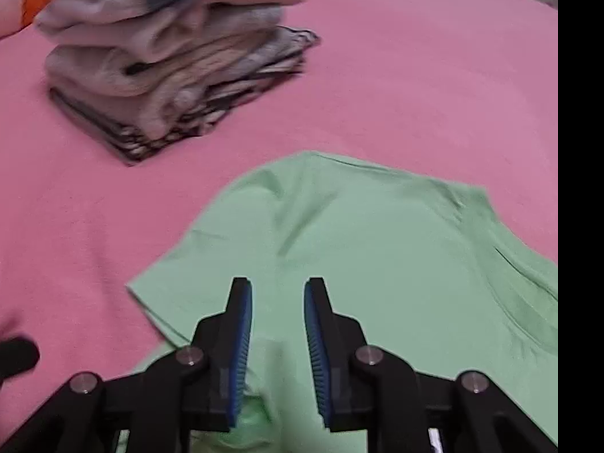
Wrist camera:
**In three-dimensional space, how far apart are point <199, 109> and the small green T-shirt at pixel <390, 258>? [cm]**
~21.7 cm

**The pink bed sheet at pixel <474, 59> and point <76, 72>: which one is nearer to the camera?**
point <76, 72>

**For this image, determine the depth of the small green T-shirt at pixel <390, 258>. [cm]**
~22.7 cm

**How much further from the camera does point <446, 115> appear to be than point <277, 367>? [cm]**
~13.8 cm

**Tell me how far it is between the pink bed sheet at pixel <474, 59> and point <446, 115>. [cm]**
~19.0 cm

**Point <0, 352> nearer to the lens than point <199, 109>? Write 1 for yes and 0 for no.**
1

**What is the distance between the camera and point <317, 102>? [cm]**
~34.2 cm

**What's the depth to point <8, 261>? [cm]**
~23.0 cm

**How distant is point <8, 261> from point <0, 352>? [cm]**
~16.2 cm

